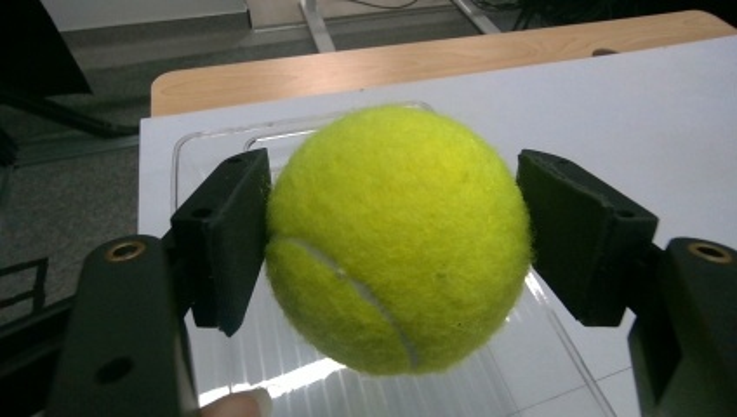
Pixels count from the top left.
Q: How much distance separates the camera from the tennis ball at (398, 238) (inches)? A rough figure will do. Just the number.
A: 3
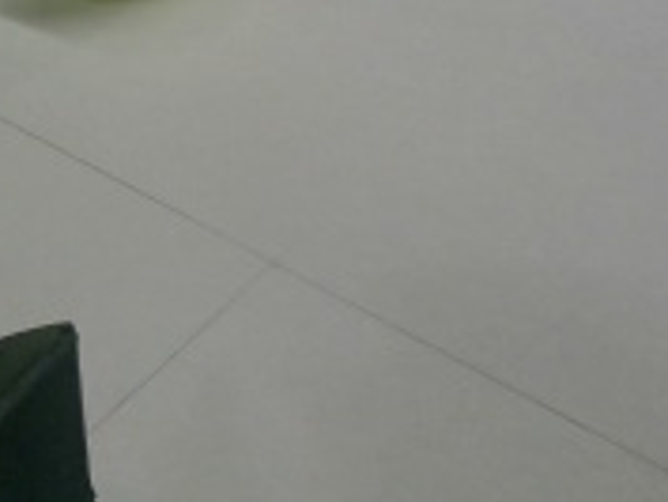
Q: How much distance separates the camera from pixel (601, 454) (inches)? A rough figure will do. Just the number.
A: 6
